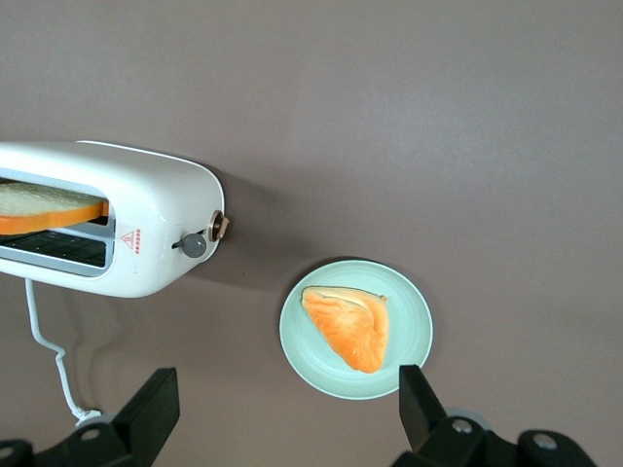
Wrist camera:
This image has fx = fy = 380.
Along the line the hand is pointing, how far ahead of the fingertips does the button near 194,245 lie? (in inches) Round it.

Roughly 8 inches.

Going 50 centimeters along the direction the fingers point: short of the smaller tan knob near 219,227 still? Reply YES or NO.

NO

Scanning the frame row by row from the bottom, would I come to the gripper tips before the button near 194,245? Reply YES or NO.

YES.

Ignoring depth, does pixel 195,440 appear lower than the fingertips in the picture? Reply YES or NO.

YES.

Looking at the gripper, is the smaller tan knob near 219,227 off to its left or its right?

Left.

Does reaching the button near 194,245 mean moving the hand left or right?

Hmm, left.

